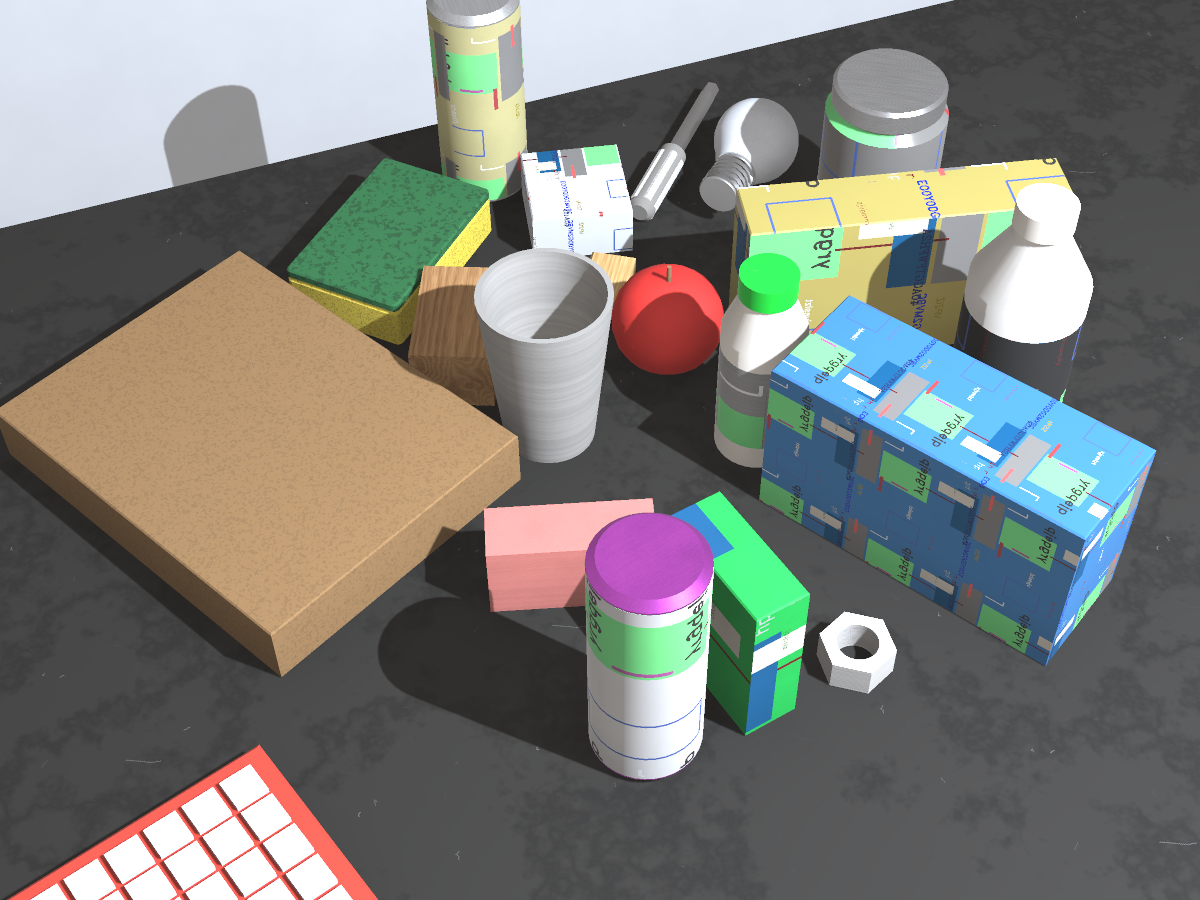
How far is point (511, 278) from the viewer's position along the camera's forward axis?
35.14 inches

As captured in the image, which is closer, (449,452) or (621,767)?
(621,767)

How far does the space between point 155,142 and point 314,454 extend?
1.801ft

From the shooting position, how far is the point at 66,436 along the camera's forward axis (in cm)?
89.2

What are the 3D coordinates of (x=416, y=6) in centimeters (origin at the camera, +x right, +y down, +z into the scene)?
(-14.1, -34.1, 133.6)

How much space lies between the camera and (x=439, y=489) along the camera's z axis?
86.6 cm

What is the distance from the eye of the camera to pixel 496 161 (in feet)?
3.415

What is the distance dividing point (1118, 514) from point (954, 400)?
9.1 cm

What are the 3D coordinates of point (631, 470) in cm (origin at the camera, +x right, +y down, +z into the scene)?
(1.7, 1.1, 92.0)

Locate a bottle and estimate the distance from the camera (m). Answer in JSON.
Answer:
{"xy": [1029, 293], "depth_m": 0.834}

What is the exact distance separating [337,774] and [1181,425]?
48.5cm

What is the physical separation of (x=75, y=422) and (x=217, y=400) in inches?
2.87

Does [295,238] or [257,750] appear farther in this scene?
[295,238]

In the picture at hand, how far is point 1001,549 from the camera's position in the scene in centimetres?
80.3

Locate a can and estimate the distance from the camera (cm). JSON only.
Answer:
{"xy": [479, 91], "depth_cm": 100.1}

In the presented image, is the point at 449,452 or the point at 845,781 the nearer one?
the point at 845,781

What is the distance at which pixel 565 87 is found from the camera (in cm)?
144.5

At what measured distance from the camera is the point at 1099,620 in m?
0.852

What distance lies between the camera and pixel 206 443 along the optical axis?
2.914 feet
